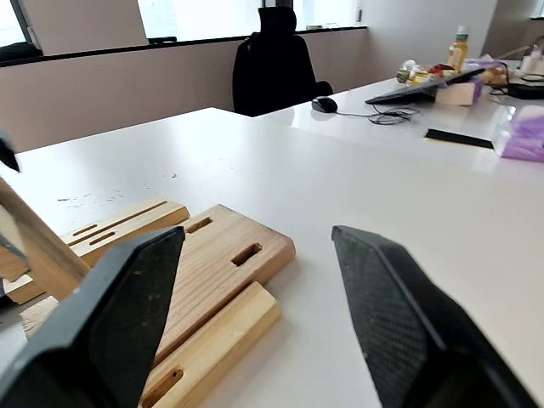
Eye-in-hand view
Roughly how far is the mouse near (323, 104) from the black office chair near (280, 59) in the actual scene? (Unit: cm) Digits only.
85.9
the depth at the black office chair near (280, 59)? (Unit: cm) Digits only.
147.6
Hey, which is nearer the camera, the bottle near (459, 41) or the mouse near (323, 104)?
mouse
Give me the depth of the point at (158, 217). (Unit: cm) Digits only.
35.1
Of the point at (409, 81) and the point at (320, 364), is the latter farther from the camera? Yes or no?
no
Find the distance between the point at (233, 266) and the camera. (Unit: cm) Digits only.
26.1
